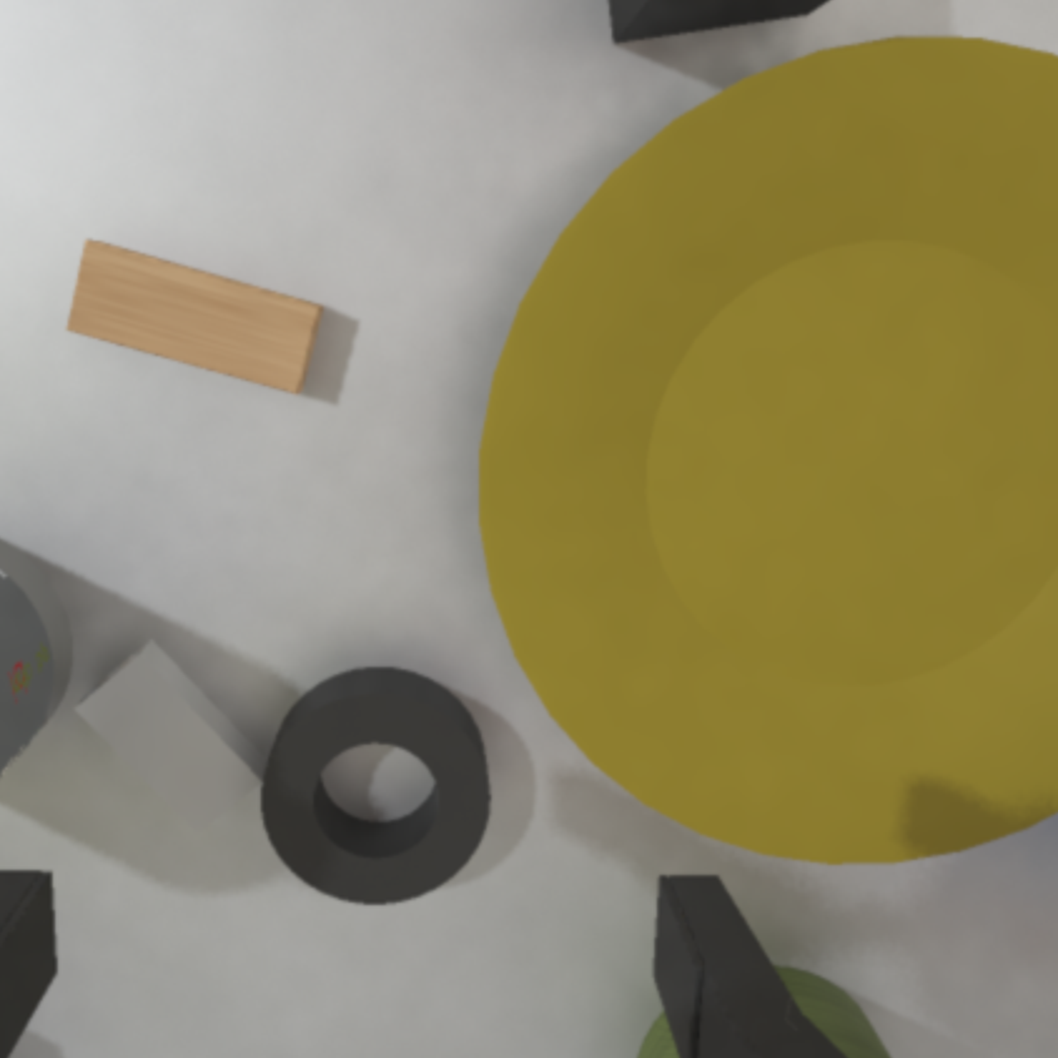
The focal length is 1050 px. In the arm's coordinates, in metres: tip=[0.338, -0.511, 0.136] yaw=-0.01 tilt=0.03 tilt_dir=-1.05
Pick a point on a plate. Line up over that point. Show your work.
Plate: pixel (886, 450)
Going straight down, the gripper lands at: (388, 626)
Error right in the picture ≈ 0.128 m
Error up in the picture ≈ 0.050 m
Picture right, in the arm's axes = (cos(yaw), sin(yaw)) = (cos(-0.01), sin(-0.01)) = (1.000, -0.010)
Picture up, in the arm's axes = (-sin(yaw), cos(yaw)) = (0.010, 1.000)
Move = error right × picture right + error up × picture up = 0.128 × (1.000, -0.010) + 0.050 × (0.010, 1.000) = (0.129, 0.049) m
Target = tip + move = (0.338, -0.511) + (0.129, 0.049) = (0.467, -0.462) m
Distance to move = √(0.129² + 0.049²) = 0.138 m
Lined up to begin with (within 0.02 m)? 0.138 ≥ 0.02, so no
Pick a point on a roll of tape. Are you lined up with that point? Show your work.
Roll of tape: pixel (359, 843)
Going straight down, the gripper lands at: (388, 626)
Error right in the picture ≈ -0.006 m
Error up in the picture ≈ -0.056 m
Picture right, in the arm's axes = (cos(yaw), sin(yaw)) = (cos(-0.01), sin(-0.01)) = (1.000, -0.010)
Picture up, in the arm's axes = (-sin(yaw), cos(yaw)) = (0.010, 1.000)
Move = error right × picture right + error up × picture up = -0.006 × (1.000, -0.010) + (-0.056) × (0.010, 1.000) = (-0.007, -0.056) m
Target = tip + move = (0.338, -0.511) + (-0.007, -0.056) = (0.331, -0.567) m
Distance to move = √((-0.007)² + (-0.056)²) = 0.056 m
Lined up (within 0.02 m)? 0.056 ≥ 0.02, so no
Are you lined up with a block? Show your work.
Block: pixel (194, 317)
Going straight down, the gripper lands at: (388, 626)
Error right in the picture ≈ -0.046 m
Error up in the picture ≈ 0.081 m
Picture right, in the arm's axes = (cos(yaw), sin(yaw)) = (cos(-0.01), sin(-0.01)) = (1.000, -0.010)
Picture up, in the arm's axes = (-sin(yaw), cos(yaw)) = (0.010, 1.000)
Move = error right × picture right + error up × picture up = -0.046 × (1.000, -0.010) + 0.081 × (0.010, 1.000) = (-0.045, 0.081) m
Target = tip + move = (0.338, -0.511) + (-0.045, 0.081) = (0.293, -0.430) m
Distance to move = √((-0.045)² + 0.081²) = 0.093 m
Lined up (within 0.02 m)? 0.093 ≥ 0.02, so no
